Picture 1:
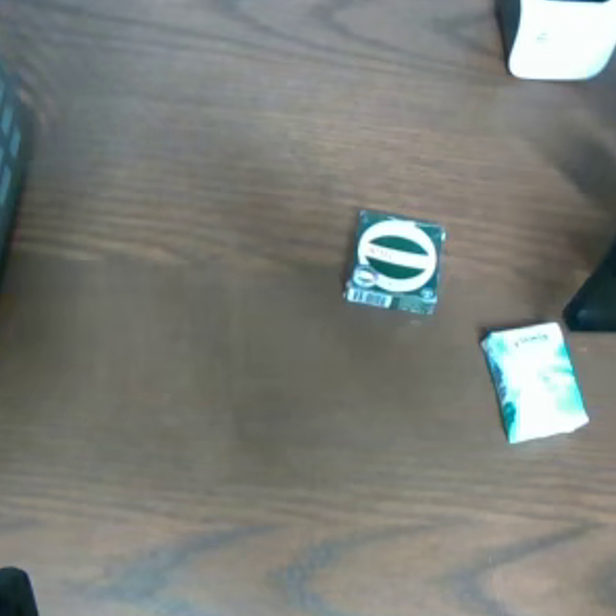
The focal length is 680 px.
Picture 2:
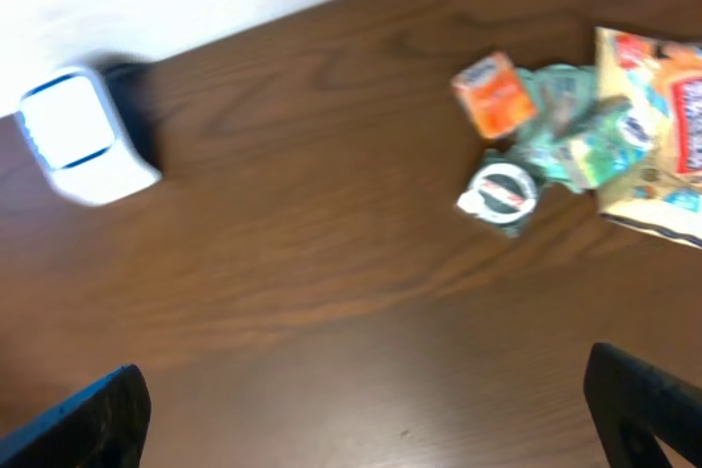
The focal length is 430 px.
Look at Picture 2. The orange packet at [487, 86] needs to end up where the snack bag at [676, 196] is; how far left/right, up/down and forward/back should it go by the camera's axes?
Right by 13.8 cm, down by 11.4 cm and back by 6.4 cm.
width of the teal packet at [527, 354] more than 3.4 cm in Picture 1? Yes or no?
Yes.
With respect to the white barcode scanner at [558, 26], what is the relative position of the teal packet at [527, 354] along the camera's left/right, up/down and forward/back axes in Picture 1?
Left by 4.2 cm, down by 26.5 cm and back by 6.6 cm.
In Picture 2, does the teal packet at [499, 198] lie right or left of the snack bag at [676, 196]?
Left.
